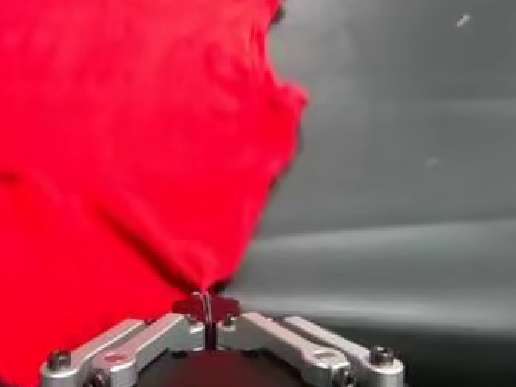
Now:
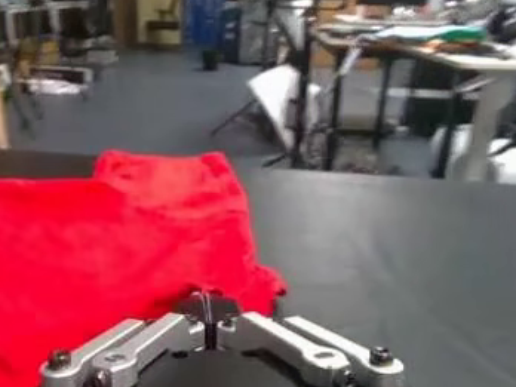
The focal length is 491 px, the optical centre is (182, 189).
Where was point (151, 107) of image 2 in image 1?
out of view
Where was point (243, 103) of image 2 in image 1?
out of view
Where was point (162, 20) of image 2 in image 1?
out of view
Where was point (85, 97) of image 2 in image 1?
out of view
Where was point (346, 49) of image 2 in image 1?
out of view
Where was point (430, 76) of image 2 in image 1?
out of view
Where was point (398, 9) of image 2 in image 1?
out of view
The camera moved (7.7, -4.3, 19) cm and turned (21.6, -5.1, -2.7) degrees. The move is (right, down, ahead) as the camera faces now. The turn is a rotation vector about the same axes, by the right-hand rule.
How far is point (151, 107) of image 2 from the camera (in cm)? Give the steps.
In image 1: out of view, so can't triangulate
Depth by eye ≈ 408.8 cm
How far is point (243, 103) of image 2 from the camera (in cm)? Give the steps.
In image 1: out of view, so can't triangulate
Depth by eye ≈ 426.5 cm
